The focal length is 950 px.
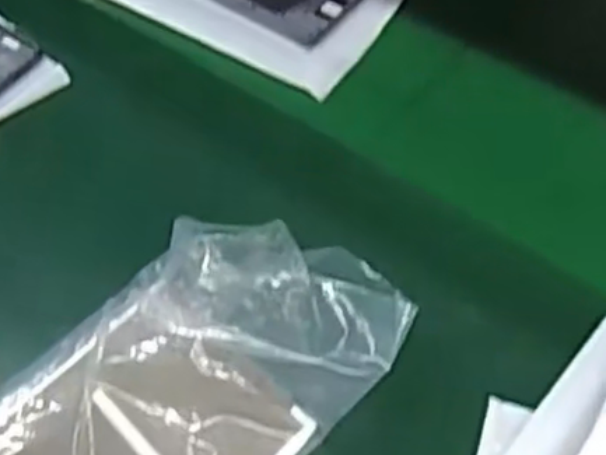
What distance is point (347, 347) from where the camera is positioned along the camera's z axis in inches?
17.54

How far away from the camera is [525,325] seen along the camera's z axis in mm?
484

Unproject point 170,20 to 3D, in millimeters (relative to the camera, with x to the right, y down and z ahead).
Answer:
(-89, -137, 615)

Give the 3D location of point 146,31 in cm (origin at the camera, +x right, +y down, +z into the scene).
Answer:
(-10.0, -12.4, 59.0)

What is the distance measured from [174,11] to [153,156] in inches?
4.80

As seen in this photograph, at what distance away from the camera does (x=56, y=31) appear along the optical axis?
0.595 m

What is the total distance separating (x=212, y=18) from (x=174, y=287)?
0.223 m

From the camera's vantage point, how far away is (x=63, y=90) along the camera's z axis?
0.572m

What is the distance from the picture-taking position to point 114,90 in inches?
22.40

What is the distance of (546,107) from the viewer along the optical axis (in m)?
0.575

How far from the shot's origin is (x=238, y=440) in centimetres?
44.3

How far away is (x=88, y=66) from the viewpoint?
1.902 ft

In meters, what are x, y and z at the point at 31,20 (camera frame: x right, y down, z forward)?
(-0.178, -0.135, 0.603)

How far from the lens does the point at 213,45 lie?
1.972ft
